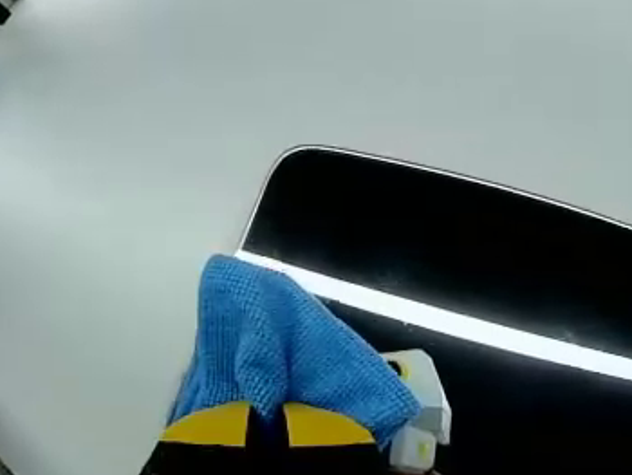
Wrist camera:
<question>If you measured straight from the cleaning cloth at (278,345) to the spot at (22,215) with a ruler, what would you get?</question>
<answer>around 21.1 cm</answer>
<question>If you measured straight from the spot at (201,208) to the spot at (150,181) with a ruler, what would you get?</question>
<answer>around 3.9 cm</answer>
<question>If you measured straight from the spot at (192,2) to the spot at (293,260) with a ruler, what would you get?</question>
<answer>around 23.0 cm</answer>
